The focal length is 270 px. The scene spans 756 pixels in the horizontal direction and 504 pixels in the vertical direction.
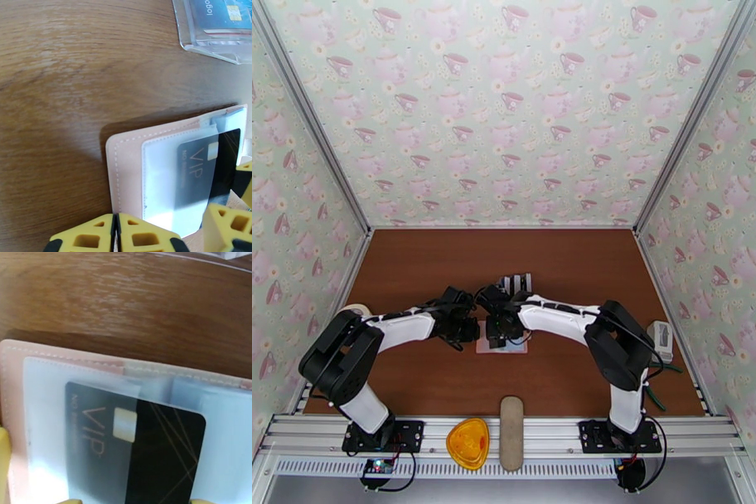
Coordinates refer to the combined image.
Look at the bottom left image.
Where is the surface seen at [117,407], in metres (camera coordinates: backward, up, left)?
(-0.100, -0.011, 0.003)

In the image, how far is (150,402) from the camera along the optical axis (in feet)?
0.31

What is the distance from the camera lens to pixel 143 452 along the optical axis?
0.321ft

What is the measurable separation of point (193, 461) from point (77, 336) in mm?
67

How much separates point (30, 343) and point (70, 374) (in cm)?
2.4

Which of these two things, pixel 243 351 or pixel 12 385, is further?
pixel 12 385

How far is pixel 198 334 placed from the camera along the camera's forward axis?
0.324 feet

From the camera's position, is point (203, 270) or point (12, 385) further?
point (12, 385)

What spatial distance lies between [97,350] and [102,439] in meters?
0.04

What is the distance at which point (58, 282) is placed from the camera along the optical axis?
10.5 cm

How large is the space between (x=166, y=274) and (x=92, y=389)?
53 mm

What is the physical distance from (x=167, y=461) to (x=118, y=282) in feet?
0.23

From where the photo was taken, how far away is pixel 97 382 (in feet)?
0.34

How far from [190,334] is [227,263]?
3.2 cm

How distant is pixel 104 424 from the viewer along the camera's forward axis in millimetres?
103

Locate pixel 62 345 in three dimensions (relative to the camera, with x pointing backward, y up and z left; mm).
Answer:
(-110, 13, 27)

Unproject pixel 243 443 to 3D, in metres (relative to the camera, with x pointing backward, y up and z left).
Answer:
(-0.101, -0.028, -0.049)

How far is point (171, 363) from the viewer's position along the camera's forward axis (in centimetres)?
10.4

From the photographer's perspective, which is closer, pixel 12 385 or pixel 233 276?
pixel 233 276

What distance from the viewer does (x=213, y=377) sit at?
9.9 centimetres

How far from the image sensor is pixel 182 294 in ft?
0.32
